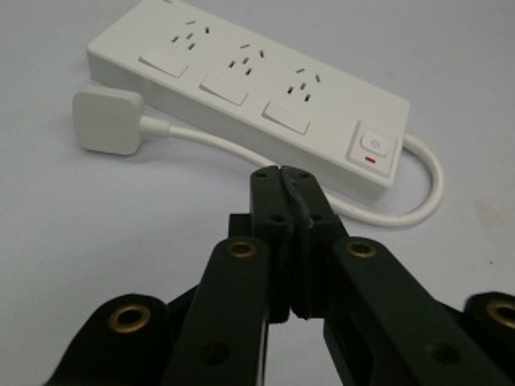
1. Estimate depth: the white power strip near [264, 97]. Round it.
23 cm
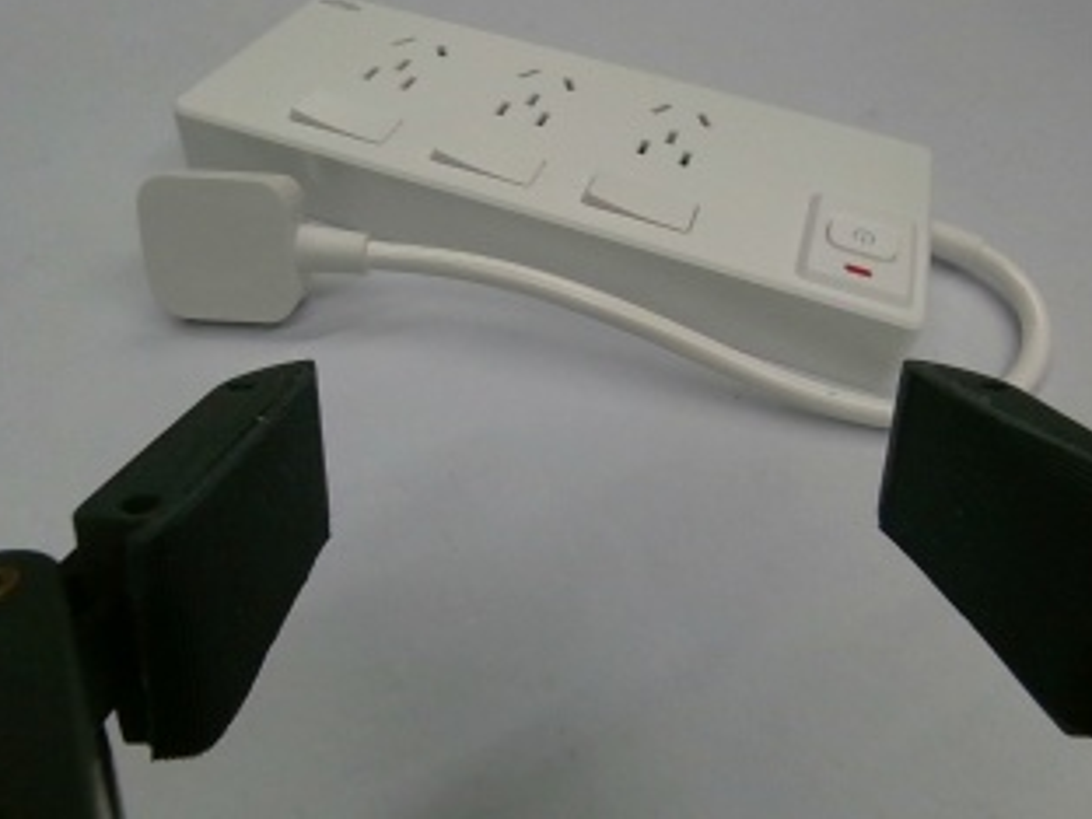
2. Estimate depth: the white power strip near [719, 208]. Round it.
20 cm
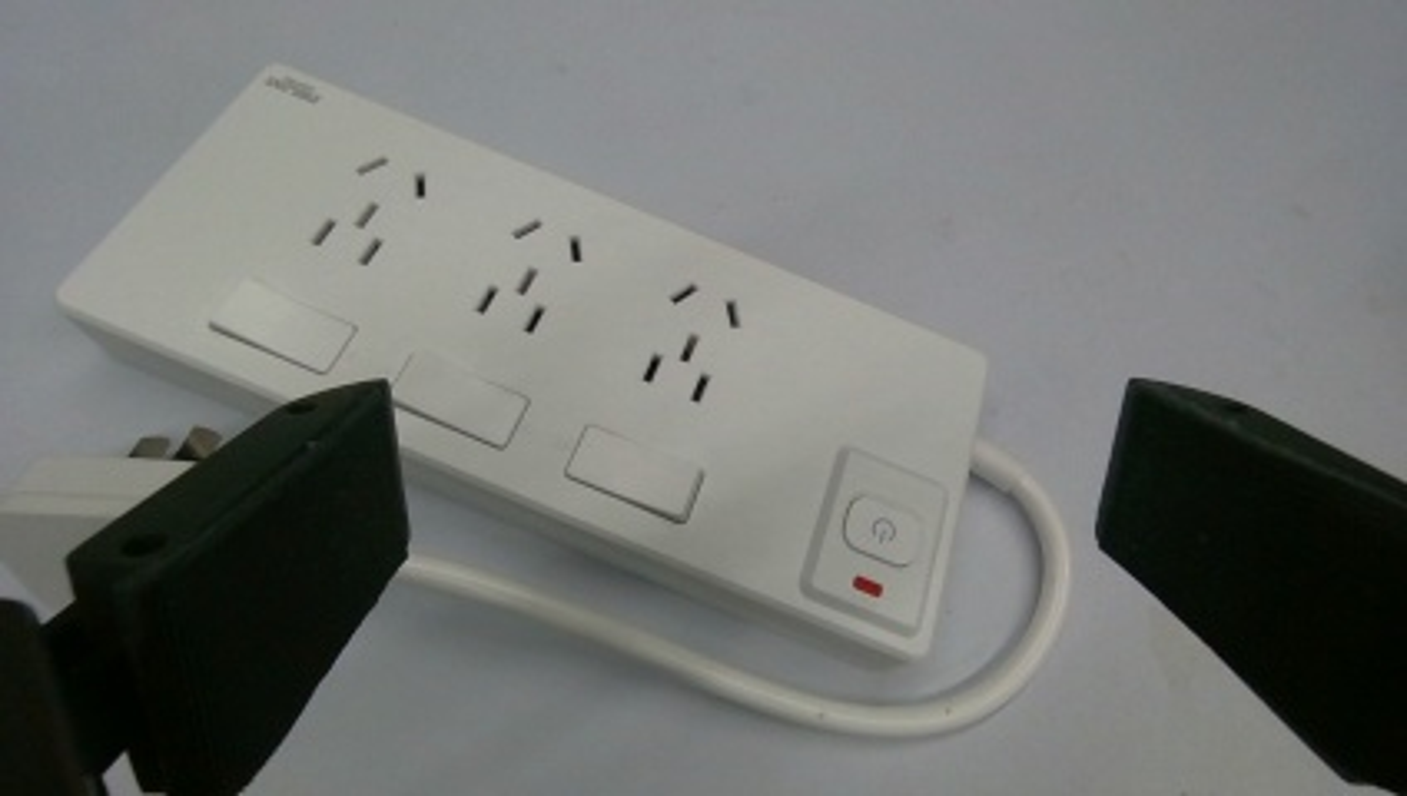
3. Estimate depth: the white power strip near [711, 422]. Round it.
17 cm
